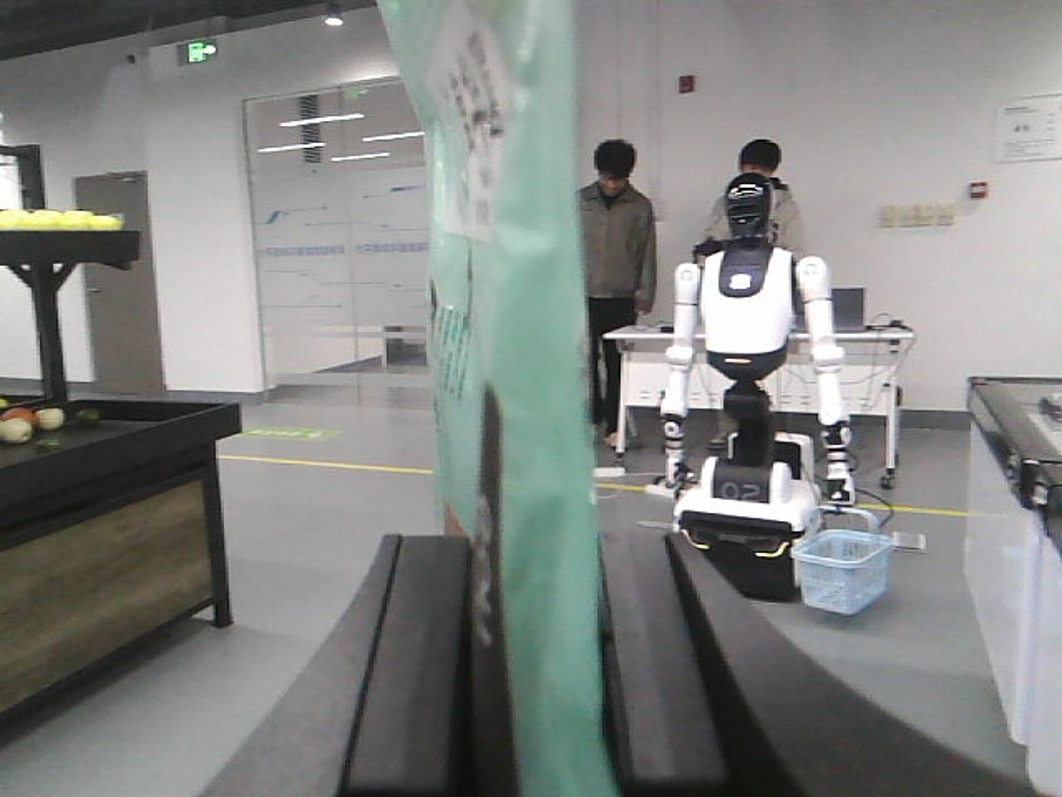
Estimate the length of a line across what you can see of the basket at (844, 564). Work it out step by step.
Actual size ≈ 34.1 cm
Opposite edges: (802, 593), (887, 536)
Size in the image = √((887 − 802)² + (593 − 536)²) = 102 px
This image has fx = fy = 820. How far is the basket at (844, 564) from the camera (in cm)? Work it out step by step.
Depth = focal length × actual size / size in the image = 820 × 34.1 / 102 = 274.1 cm
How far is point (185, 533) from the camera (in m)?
2.645
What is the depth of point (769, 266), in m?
2.814
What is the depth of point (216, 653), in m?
2.630
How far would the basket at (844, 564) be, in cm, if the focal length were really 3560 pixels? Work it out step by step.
Depth = focal length × actual size / size in the image = 3560 × 34.1 / 102 = 1190.2 cm
